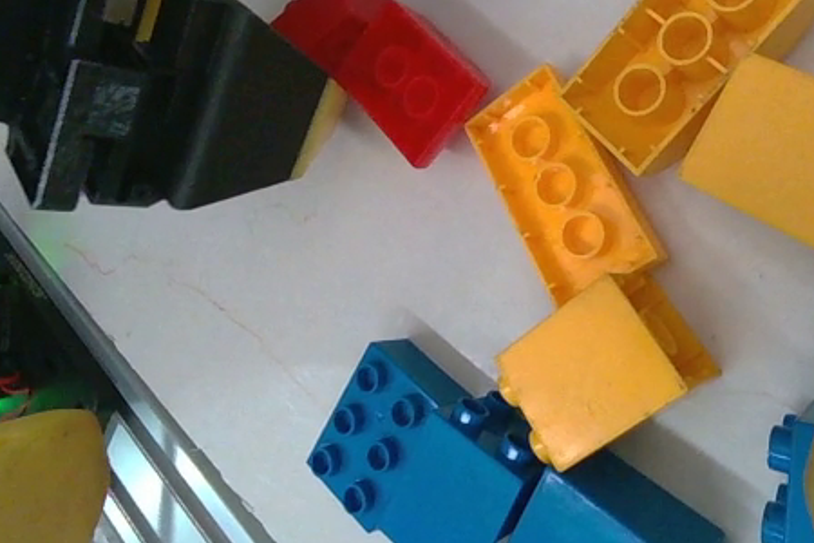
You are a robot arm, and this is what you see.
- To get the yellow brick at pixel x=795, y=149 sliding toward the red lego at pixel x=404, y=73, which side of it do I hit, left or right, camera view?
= right
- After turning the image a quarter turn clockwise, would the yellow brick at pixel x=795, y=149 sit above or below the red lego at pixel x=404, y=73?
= below
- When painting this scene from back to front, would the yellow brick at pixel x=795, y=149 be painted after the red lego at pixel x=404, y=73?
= yes
